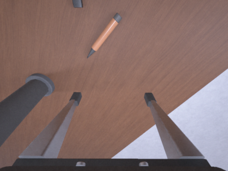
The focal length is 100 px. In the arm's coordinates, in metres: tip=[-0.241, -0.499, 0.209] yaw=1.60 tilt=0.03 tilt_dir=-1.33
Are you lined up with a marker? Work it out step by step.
Marker: at (105, 33)
Spot straight below the gripper: (115, 50)
Offset right in the image ≈ -0.027 m
Offset up in the image ≈ 0.046 m
Image right, in the arm's axes = (cos(yaw), sin(yaw)) = (cos(1.60), sin(1.60)) = (-0.029, 1.000)
Image up, in the arm's axes = (-sin(yaw), cos(yaw)) = (-1.000, -0.029)
Move = offset right · image right + offset up · image up = -0.027 · (-0.029, 1.000) + 0.046 · (-1.000, -0.029) = (-0.045, -0.028) m
Goal = tip + move = (-0.241, -0.499) + (-0.045, -0.028) = (-0.286, -0.527) m
Length of the move = √((-0.045)² + (-0.028)²) = 0.053 m
Lined up (within 0.02 m)? 0.053 ≥ 0.02, so no
